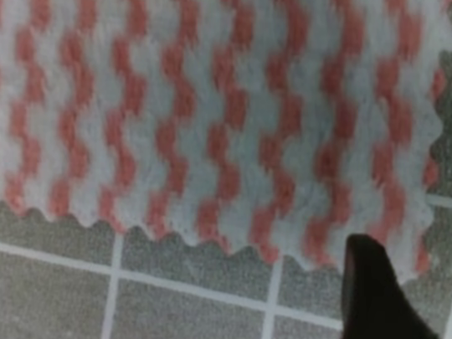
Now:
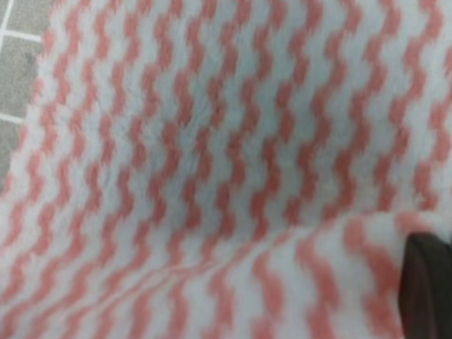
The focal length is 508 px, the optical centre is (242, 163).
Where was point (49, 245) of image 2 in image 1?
out of view
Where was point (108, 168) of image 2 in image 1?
out of view
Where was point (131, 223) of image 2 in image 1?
out of view
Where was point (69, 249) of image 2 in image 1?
out of view
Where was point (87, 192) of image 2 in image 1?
out of view
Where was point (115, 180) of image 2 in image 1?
out of view
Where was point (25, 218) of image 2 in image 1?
out of view
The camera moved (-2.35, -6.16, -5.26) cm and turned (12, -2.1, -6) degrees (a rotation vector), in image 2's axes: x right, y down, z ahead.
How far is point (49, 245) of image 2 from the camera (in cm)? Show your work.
Same point in image 1: out of view, so can't triangulate
Estimated depth ~ 18.6 cm
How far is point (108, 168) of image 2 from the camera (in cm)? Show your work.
Same point in image 1: out of view, so can't triangulate
Estimated depth ~ 18.3 cm
